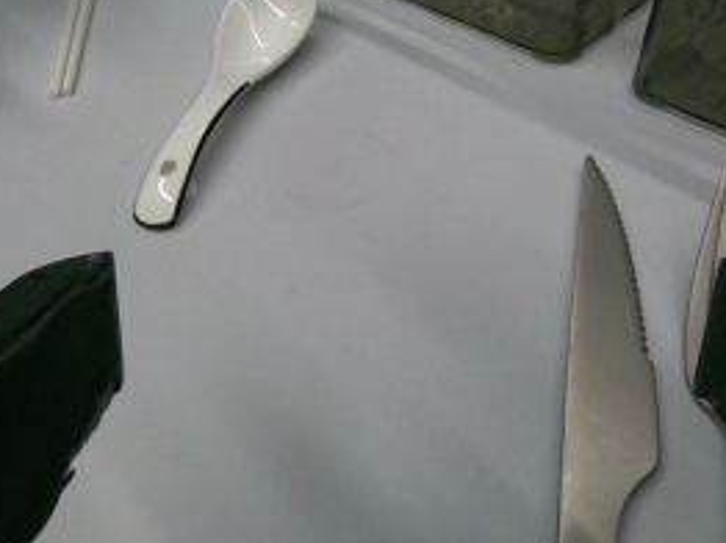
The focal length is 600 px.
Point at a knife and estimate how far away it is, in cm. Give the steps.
Location: (608, 416)
Edges: (570, 357), (650, 361)
Span in the image = √((650 − 570)² + (361 − 357)²) = 80 px
Actual span ≈ 1.9 cm
Depth = focal length × actual span ÷ span in the image = 600 × 1.9 ÷ 80 = 14.2 cm
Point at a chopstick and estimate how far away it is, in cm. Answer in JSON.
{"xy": [62, 84], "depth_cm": 27.0}
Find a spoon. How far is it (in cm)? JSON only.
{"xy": [267, 18], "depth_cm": 25.4}
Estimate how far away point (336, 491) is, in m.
0.139
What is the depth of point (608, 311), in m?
0.157
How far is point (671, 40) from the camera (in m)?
0.192
